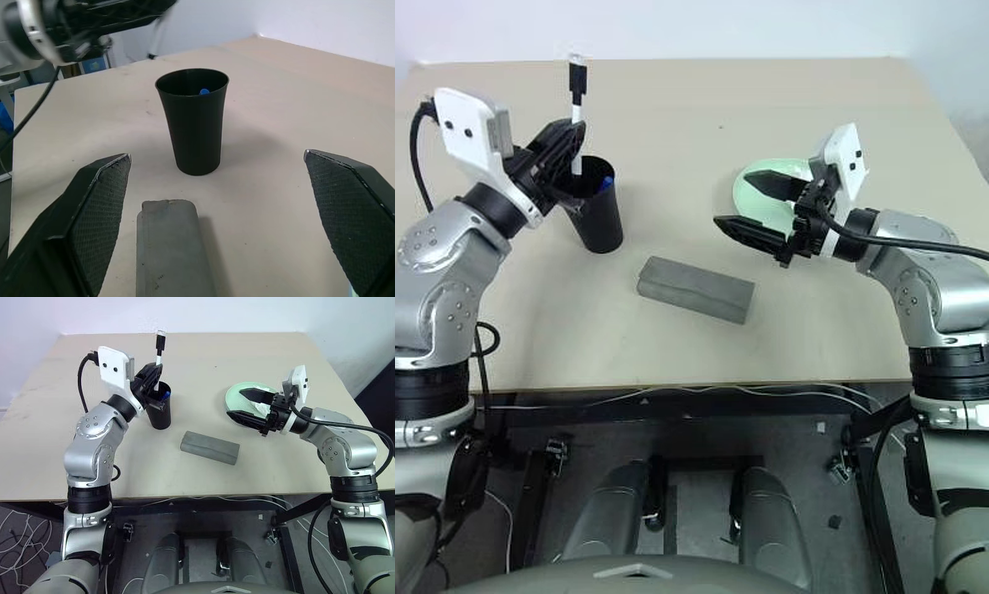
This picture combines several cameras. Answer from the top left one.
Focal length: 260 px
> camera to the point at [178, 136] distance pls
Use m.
0.29
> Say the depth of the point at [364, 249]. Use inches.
3
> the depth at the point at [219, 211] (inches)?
11
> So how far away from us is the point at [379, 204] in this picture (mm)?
64
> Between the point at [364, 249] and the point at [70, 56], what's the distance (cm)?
23
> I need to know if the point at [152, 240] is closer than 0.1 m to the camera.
no
